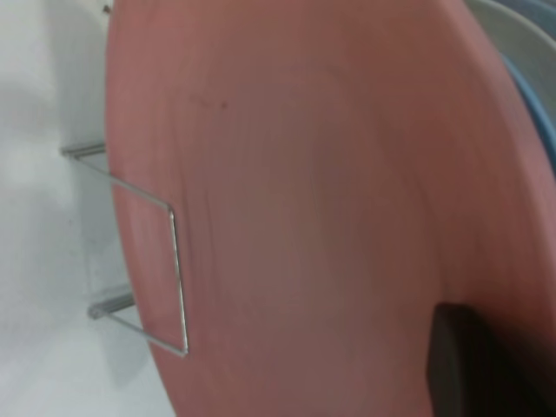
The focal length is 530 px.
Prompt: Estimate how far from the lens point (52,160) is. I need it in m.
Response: Somewhere near 0.261m.

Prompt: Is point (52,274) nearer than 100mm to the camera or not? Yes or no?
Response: no

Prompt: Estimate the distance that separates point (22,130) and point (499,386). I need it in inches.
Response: Approximately 9.2in.

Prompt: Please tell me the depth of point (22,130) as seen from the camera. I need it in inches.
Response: Estimated at 9.9in.

